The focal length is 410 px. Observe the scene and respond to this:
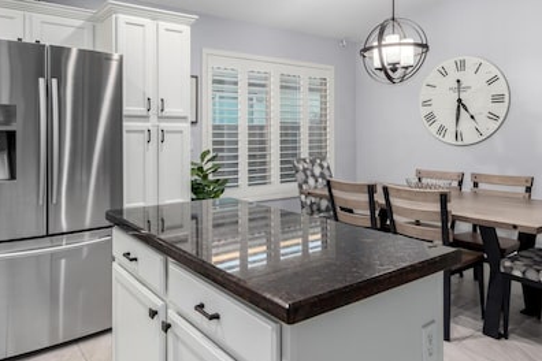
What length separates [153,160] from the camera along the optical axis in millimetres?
3122

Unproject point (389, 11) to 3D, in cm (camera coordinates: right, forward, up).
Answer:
(138, 472, 199)

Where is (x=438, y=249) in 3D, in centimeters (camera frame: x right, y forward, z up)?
(54, 140, -22)

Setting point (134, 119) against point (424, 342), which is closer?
point (424, 342)

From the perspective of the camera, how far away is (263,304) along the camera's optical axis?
0.99m

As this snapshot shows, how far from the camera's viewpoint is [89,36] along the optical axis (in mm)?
3054

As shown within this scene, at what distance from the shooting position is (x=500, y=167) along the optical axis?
14.0 feet

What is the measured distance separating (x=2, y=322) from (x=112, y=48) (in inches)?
73.9

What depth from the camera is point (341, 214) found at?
3.18 meters

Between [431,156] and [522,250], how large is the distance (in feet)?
6.12

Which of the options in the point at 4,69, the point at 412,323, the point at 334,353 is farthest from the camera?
the point at 4,69

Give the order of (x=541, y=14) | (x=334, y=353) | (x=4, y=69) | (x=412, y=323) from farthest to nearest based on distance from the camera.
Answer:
1. (x=541, y=14)
2. (x=4, y=69)
3. (x=412, y=323)
4. (x=334, y=353)

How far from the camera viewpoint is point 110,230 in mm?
2714

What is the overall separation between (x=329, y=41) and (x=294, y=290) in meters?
4.80

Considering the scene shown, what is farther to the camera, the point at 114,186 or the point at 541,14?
the point at 541,14

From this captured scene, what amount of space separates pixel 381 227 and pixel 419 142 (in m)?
2.09

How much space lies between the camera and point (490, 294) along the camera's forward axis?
288cm

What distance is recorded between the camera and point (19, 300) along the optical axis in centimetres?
240

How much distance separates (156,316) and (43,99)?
1.59 metres

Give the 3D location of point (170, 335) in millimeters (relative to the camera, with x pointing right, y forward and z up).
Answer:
(-352, 1462, -529)

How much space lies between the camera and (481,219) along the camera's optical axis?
8.41ft

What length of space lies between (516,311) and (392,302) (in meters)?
2.63
